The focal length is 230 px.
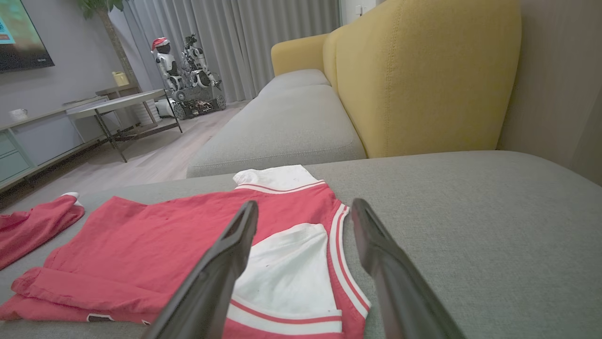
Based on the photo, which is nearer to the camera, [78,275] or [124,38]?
[78,275]

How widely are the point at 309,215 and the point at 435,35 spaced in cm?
45.6

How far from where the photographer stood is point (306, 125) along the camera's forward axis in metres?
0.766

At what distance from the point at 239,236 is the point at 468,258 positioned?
9.94 inches

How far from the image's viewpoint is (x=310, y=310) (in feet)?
0.674

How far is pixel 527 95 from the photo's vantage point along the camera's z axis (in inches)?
18.88

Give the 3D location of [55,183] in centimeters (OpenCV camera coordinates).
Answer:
(-200.0, -3.9, 179.8)

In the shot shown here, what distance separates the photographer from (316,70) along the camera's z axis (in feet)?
8.141

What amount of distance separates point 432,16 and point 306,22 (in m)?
3.401

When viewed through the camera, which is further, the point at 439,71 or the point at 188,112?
the point at 188,112

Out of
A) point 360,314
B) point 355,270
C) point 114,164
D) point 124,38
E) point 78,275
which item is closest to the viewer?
point 360,314

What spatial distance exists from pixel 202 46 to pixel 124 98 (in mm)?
1756

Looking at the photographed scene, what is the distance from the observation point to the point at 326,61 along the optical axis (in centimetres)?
206.8

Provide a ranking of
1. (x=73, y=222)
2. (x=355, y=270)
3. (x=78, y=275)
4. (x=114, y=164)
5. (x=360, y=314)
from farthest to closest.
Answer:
1. (x=114, y=164)
2. (x=73, y=222)
3. (x=78, y=275)
4. (x=355, y=270)
5. (x=360, y=314)

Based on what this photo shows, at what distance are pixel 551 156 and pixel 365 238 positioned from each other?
614 millimetres

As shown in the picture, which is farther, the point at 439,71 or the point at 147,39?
the point at 147,39

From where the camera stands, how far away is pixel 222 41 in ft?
10.950

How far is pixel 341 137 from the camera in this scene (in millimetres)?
702

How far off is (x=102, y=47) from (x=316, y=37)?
2656 mm

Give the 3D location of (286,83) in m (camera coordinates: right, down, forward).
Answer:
(-0.121, -0.867, 1.898)

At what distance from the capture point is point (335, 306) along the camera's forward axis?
0.203 metres

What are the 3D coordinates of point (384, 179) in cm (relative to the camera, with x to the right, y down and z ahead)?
(13.9, -1.5, 38.8)

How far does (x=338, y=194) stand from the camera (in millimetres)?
364
